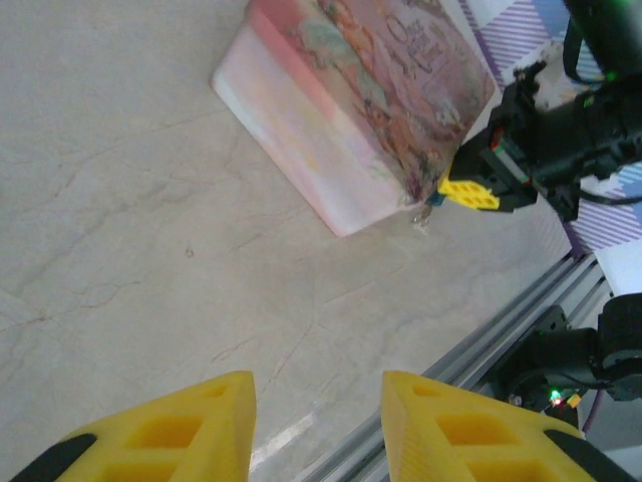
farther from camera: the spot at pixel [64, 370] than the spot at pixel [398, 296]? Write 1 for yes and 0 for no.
0
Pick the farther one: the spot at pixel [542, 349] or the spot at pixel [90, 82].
The spot at pixel [542, 349]
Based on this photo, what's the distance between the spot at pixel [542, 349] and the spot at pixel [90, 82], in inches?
19.0 in
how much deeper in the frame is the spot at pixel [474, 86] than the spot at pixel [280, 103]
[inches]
4.2 in
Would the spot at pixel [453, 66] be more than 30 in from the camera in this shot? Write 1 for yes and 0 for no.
0
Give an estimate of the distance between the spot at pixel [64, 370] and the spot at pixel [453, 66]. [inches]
15.3 in
